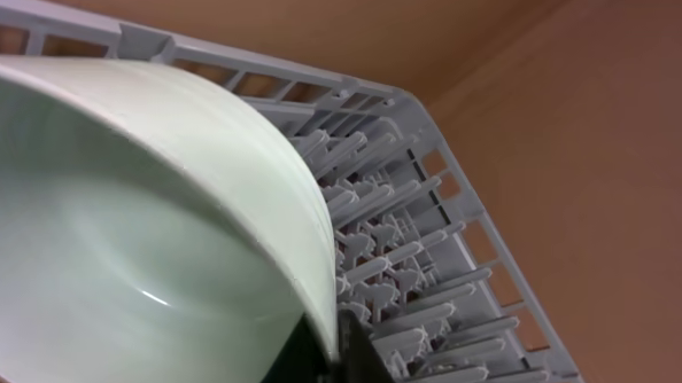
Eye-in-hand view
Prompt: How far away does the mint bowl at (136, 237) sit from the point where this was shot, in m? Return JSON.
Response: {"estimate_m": 0.139}

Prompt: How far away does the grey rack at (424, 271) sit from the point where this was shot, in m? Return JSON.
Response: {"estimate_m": 0.431}

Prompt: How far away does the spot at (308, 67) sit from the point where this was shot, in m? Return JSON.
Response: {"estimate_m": 0.309}

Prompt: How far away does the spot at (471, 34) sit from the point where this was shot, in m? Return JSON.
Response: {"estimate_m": 0.464}

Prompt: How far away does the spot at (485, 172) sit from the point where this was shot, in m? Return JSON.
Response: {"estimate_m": 0.571}

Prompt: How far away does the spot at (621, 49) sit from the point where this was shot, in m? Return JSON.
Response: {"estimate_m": 0.470}

